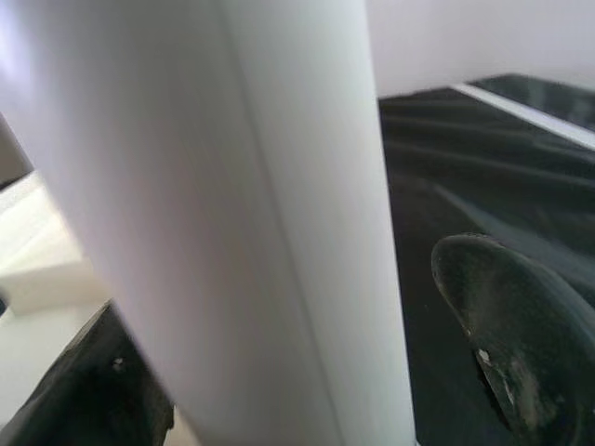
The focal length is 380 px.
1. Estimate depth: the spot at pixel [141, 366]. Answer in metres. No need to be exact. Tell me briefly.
0.07 metres, roughly.
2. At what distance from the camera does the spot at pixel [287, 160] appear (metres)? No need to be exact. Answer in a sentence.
Its depth is about 0.05 metres.
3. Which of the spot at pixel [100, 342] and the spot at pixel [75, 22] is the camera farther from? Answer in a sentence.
That's the spot at pixel [100, 342].
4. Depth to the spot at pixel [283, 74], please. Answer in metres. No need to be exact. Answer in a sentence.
I'd estimate 0.05 metres.
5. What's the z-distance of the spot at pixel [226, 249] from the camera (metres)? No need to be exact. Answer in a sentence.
It's roughly 0.05 metres from the lens.
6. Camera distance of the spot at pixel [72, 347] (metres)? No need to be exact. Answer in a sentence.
It's about 0.06 metres away.
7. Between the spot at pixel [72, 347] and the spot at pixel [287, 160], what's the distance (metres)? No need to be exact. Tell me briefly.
Looks like 0.05 metres.
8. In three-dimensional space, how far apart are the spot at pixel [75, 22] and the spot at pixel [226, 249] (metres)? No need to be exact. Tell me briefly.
0.03 metres
